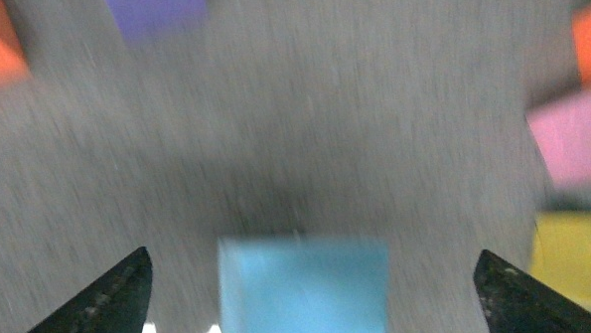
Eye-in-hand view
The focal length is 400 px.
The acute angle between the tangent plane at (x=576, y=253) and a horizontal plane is 80°.
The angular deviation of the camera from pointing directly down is 19°.
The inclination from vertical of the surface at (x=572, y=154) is 6°.
